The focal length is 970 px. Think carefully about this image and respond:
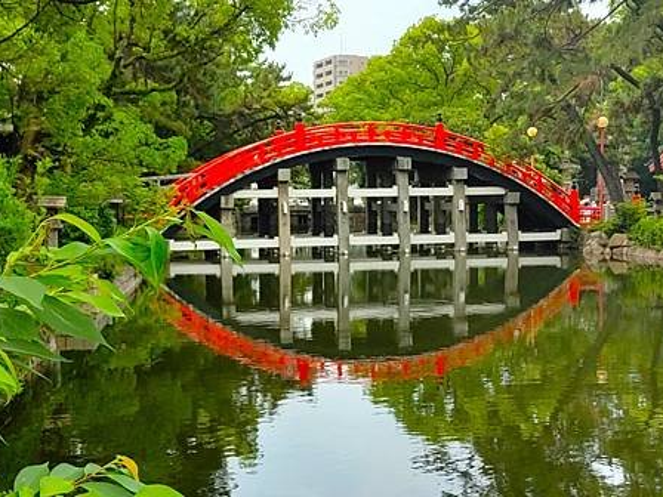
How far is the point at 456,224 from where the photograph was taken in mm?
28755

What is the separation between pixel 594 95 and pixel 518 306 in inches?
380

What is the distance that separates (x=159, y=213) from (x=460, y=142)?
27.4 m

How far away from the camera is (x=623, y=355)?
11886 millimetres

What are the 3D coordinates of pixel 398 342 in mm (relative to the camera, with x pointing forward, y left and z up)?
(13216, -912, -1275)

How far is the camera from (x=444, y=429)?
8340 mm

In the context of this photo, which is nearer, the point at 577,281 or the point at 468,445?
the point at 468,445

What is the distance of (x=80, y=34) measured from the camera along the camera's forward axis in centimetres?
1283

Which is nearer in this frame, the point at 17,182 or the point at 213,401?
the point at 213,401

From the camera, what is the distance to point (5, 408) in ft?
28.1

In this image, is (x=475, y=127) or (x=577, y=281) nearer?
(x=577, y=281)

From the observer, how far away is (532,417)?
28.4 feet

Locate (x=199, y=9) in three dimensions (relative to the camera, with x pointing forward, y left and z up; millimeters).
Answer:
(18402, 2522, 4552)

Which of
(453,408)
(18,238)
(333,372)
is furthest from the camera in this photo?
(333,372)

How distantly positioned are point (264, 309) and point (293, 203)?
29.5 meters

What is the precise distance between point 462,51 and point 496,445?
29.4m

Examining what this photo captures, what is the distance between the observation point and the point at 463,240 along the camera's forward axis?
95.0 feet

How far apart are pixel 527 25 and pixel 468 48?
599cm

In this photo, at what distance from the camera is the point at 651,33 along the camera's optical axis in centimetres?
1960

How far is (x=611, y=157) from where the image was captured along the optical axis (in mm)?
40186

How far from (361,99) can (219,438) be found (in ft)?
111

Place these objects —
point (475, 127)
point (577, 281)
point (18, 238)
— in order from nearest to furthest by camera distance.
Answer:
point (18, 238)
point (577, 281)
point (475, 127)

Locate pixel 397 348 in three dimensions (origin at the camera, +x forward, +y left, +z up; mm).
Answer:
(12769, -862, -1310)
